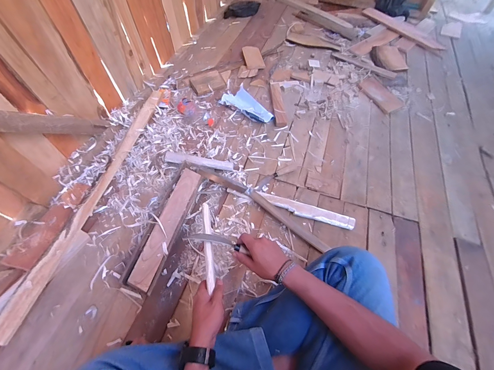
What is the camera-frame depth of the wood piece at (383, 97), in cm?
122.5
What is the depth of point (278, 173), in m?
0.899
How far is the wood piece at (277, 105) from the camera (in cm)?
113.0
